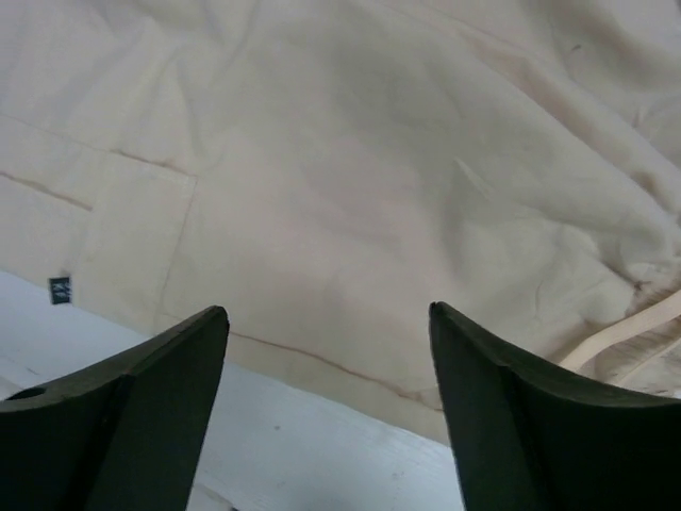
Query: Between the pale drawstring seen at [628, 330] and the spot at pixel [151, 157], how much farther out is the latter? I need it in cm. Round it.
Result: 5
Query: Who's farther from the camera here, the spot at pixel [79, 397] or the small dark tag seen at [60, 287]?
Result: small dark tag seen at [60, 287]
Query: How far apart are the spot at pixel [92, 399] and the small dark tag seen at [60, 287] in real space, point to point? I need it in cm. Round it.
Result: 28
